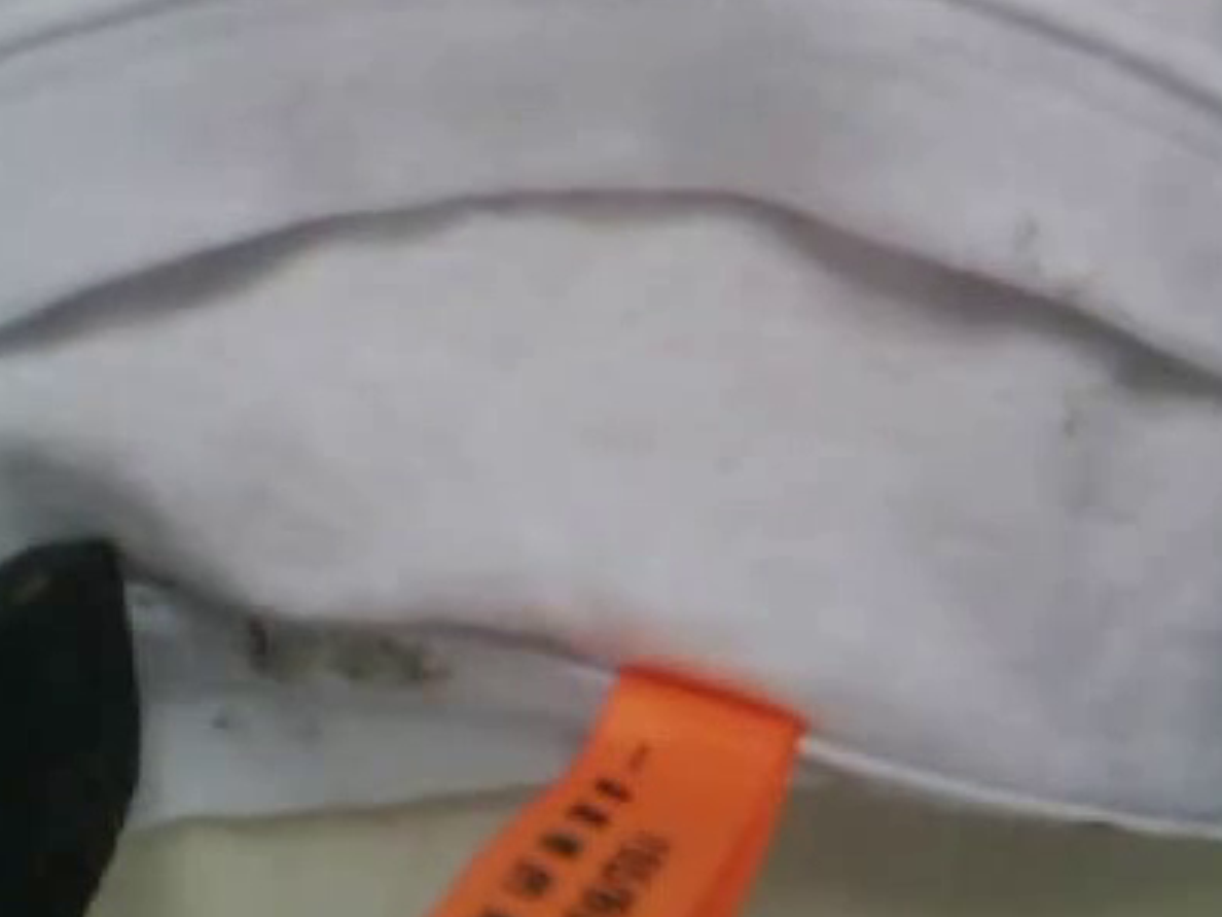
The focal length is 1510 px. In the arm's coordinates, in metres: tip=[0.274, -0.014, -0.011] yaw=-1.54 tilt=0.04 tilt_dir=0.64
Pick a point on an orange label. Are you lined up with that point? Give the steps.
Orange label: pixel (566, 881)
Going straight down, the gripper lands at: (734, 645)
Gap right in the picture ≈ -0.010 m
Gap up in the picture ≈ 0.004 m
Picture right, in the arm's axes = (cos(yaw), sin(yaw)) = (cos(-1.54), sin(-1.54)) = (0.031, -1.000)
Picture up, in the arm's axes = (-sin(yaw), cos(yaw)) = (1.000, 0.031)
Move = gap right * picture right + gap up * picture up = -0.010 * (0.031, -1.000) + 0.004 * (1.000, 0.031) = (0.004, 0.010) m
Target = tip + move = (0.274, -0.014) + (0.004, 0.010) = (0.278, -0.004) m
Length of the move = sqrt(0.004^2 + 0.010^2) = 0.011 m
Lined up (within 0.02 m)? 0.011 < 0.02, so yes
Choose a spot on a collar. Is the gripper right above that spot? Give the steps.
Collar: pixel (658, 63)
Going straight down, the gripper lands at: (734, 645)
Gap right in the picture ≈ -0.007 m
Gap up in the picture ≈ 0.046 m
Picture right, in the arm's axes = (cos(yaw), sin(yaw)) = (cos(-1.54), sin(-1.54)) = (0.031, -1.000)
Picture up, in the arm's axes = (-sin(yaw), cos(yaw)) = (1.000, 0.031)
Move = gap right * picture right + gap up * picture up = -0.007 * (0.031, -1.000) + 0.046 * (1.000, 0.031) = (0.046, 0.008) m
Target = tip + move = (0.274, -0.014) + (0.046, 0.008) = (0.320, -0.006) m
Length of the move = sqrt(0.046^2 + 0.008^2) = 0.047 m
Lined up (within 0.02 m)? 0.047 >= 0.02, so no
